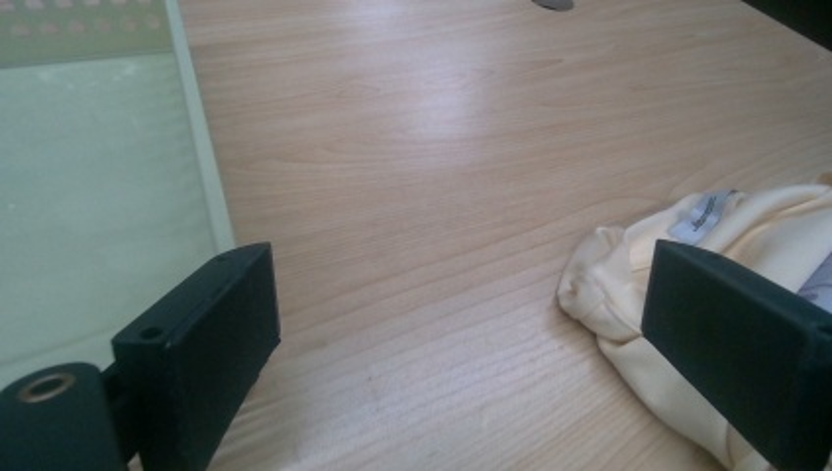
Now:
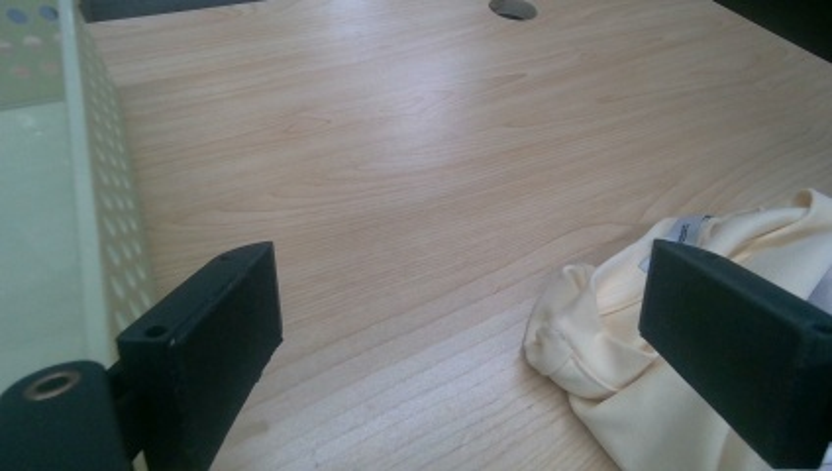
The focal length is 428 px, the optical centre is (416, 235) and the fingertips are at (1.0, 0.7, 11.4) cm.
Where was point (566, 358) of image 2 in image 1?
[598, 302]
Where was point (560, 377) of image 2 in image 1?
[591, 320]
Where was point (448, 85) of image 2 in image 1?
[489, 65]
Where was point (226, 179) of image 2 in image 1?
[285, 133]
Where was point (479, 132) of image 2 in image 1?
[518, 108]
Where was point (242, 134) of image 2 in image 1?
[298, 95]
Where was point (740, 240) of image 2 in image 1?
[764, 211]
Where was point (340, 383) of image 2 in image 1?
[390, 313]
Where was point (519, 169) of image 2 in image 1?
[555, 144]
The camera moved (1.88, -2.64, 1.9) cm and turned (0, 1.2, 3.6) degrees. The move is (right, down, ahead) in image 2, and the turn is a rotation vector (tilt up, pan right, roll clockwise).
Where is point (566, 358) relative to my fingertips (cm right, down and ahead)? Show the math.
Same point in image 1: (598, 302)
Lens distortion: small
Without the rotation = (598, 302) rotated by (0, -1.2, -3.6) degrees = (591, 290)
Shift in y = 290 − 358 = -68 px
Pixels from centre = 290 − 235 = 55 px
Depth = (focal length × move down − pixels from centre × move ahead) ÷ shift = (428 × (-2.64) − 55 × 1.9) ÷ (-68) = (-1129.92 − 104.5) ÷ (-68) = -1234.42 ÷ (-68) = 18.2 cm
Right of the camera = (x − centre x) × depth ÷ focal length = (566 − 416) × 18.2 ÷ 428 = 6.4 cm
Down from the camera = (y − centre y) × depth ÷ focal length = (358 − 235) × 18.2 ÷ 428 = 5.2 cm
Offset = (right, down, depth) − fingertips = (6.4, 5.2, 18.2) − (1.0, 0.7, 11.4) = (5.4, 4.5, 6.8) cm
Is that point where the fingertips would close? no
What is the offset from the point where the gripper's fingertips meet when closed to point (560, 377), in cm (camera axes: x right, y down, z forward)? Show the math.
Same point in image 1: (591, 320)
Lens distortion: small
Without the rotation = (591, 320) rotated by (0, -1.2, -3.6) degrees = (586, 309)
Shift in y = 309 − 377 = -68 px
Pixels from centre = 309 − 235 = 74 px
Depth = (focal length × move down − pixels from centre × move ahead) ÷ shift = (428 × (-2.64) − 74 × 1.9) ÷ (-68) = (-1129.92 − 140.6) ÷ (-68) = -1270.52 ÷ (-68) = 18.7 cm
Right of the camera = (x − centre x) × depth ÷ focal length = (560 − 416) × 18.7 ÷ 428 = 6.3 cm
Down from the camera = (y − centre y) × depth ÷ focal length = (377 − 235) × 18.7 ÷ 428 = 6.2 cm
Offset = (right, down, depth) − fingertips = (6.3, 6.2, 18.7) − (1.0, 0.7, 11.4) = (5.3, 5.5, 7.3) cm
Is that point where the fingertips would close? no
